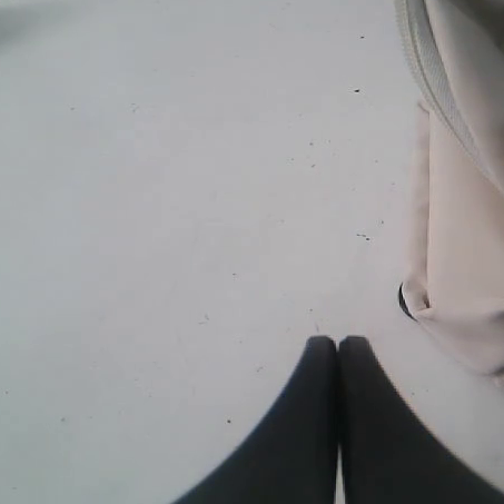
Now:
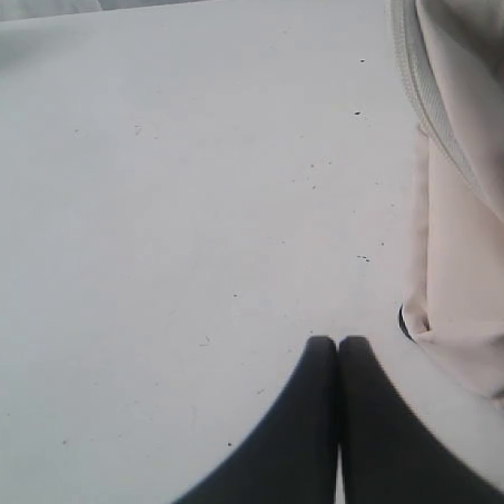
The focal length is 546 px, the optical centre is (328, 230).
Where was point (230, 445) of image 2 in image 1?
[230, 425]
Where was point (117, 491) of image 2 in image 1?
[116, 468]
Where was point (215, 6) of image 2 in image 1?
out of view
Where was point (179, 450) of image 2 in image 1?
[178, 427]
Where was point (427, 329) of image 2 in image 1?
[427, 307]
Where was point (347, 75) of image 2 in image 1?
[347, 51]
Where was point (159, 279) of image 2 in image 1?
[157, 258]
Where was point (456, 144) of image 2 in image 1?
[459, 116]
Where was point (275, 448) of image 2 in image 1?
on the gripper
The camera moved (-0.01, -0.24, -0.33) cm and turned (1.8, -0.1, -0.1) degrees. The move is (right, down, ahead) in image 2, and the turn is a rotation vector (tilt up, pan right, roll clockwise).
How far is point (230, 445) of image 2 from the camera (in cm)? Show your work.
Same point in image 1: (230, 425)
Lens distortion: small
Corrected for the turn = (230, 425) rotated by (-1.8, 0.1, 0.1) degrees = (229, 444)
Disparity in x = 229 - 230 = -1 px, too small to triangulate
Depth by eye: about 23.3 cm
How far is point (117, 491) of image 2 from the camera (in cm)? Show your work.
Same point in image 1: (116, 468)
Lens distortion: small
Corrected for the turn = (116, 468) rotated by (-1.8, 0.1, 0.1) degrees = (114, 488)
Disparity in x = 114 - 117 = -3 px, too small to triangulate
Depth by eye: about 22.6 cm
